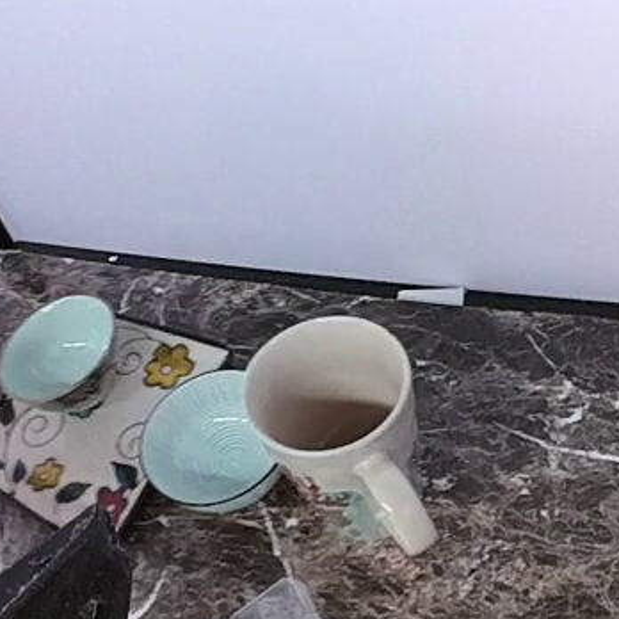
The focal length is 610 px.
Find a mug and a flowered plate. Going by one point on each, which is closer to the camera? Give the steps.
Mug: pixel (329, 395), depth ~ 36.2 cm
Flowered plate: pixel (56, 461), depth ~ 44.3 cm
Depths: 36.2 < 44.3
Closer: mug
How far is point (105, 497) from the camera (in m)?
0.41
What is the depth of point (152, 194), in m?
0.61
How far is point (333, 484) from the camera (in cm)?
30.4
